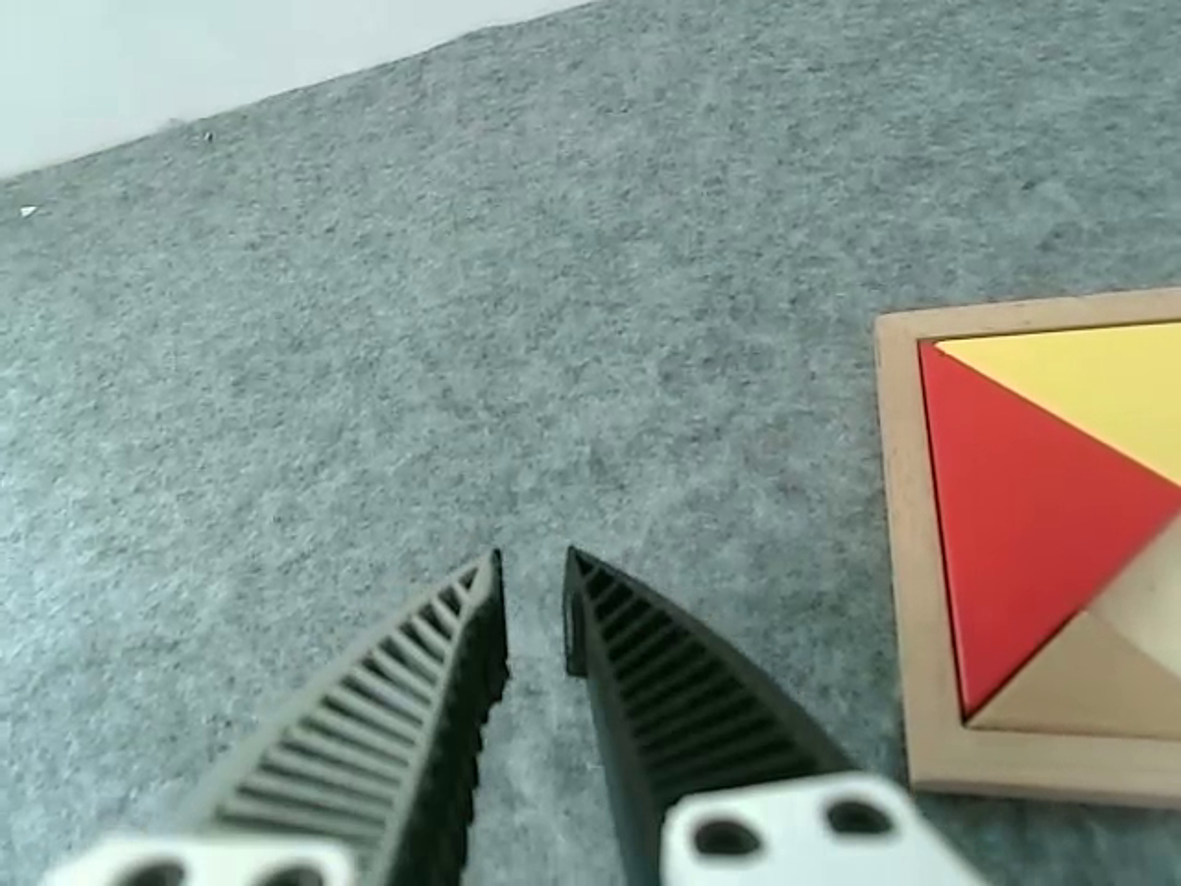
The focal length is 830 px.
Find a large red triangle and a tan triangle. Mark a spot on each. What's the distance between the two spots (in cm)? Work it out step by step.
Large red triangle: at (1043, 508), depth: about 18.5 cm
Tan triangle: at (1089, 683), depth: about 16.8 cm
Offset across the image: about 3.4 cm
Depth offset = 18.5 - 16.8 = 1.7 cm
Distance = sqrt(offset across the image^2 + depth offset^2) = sqrt(3.4^2 + 1.7^2) = 3.8 cm
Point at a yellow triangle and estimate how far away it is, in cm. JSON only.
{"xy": [1109, 379], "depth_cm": 19.8}
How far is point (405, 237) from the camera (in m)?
0.34
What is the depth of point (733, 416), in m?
0.23
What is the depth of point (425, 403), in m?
0.27
